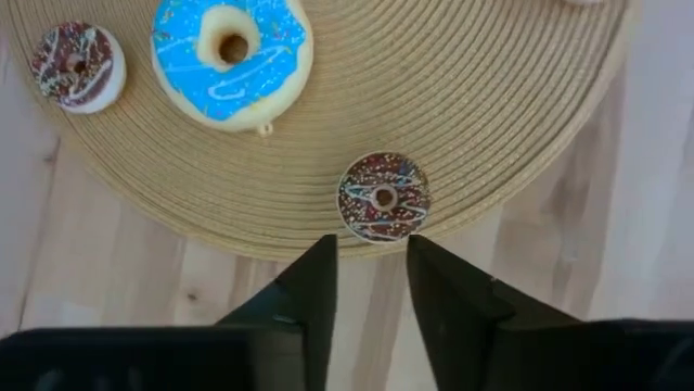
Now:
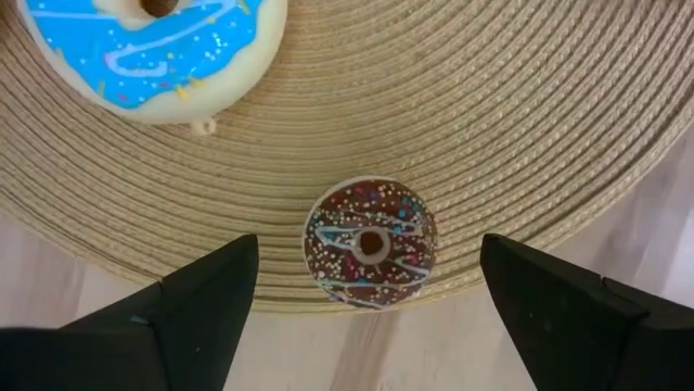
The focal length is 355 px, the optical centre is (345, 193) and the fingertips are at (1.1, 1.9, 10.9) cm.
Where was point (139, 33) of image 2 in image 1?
[227, 73]
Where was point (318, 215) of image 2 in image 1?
[346, 179]
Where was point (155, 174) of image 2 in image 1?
[232, 168]
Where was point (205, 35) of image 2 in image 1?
[267, 69]
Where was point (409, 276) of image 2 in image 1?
[412, 214]
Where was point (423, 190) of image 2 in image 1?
[417, 160]
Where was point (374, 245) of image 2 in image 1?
[386, 199]
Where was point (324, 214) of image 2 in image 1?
[350, 177]
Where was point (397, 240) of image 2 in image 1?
[401, 190]
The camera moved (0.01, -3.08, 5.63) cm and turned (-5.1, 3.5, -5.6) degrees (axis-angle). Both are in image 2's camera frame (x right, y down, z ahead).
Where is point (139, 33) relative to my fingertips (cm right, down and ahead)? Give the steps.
In image 1: (227, 73)
Lens distortion: small
Without the rotation = (227, 73) rotated by (5.1, -3.5, 5.6) degrees = (212, 21)
Shift in x = 212 - 139 = 73 px
Pixels from centre = 212 - 345 = -133 px
Depth = (focal length * move right - pixels from centre * move ahead) / shift = (355 * 0.01 - (-133) * 5.63) / 73 = (3.55 - (-748.79)) / 73 = 752.34 / 73 = 10.3 cm
Right of the camera = (x - centre x) * depth / focal length = (139 - 345) * 10.3 / 355 = -6.0 cm
Down from the camera = (y - centre y) * depth / focal length = (33 - 193) * 10.3 / 355 = -4.6 cm
From the fingertips = (right, down, depth) - fingertips = (-6.0, -4.6, 10.3) - (1.1, 1.9, 10.9) = (-7.1, -6.5, -0.6) cm
Between the fingers? no
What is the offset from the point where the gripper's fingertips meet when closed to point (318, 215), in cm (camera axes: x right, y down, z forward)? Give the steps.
In image 1: (346, 179)
Lens distortion: small
Without the rotation = (346, 179) rotated by (5.1, -3.5, 5.6) degrees = (327, 146)
Shift in y = 146 - 215 = -69 px
Pixels from centre = 146 - 193 = -47 px
Depth = (focal length * move down - pixels from centre * move ahead) / shift = (355 * (-3.08) - (-47) * 5.63) / (-69) = (-1093.4 - (-264.61)) / (-69) = -828.79 / (-69) = 12.0 cm
Right of the camera = (x - centre x) * depth / focal length = (318 - 345) * 12.0 / 355 = -0.9 cm
Down from the camera = (y - centre y) * depth / focal length = (215 - 193) * 12.0 / 355 = 0.7 cm
From the fingertips = (right, down, depth) - fingertips = (-0.9, 0.7, 12.0) - (1.1, 1.9, 10.9) = (-2.0, -1.2, 1.1) cm
Between the fingers? maybe
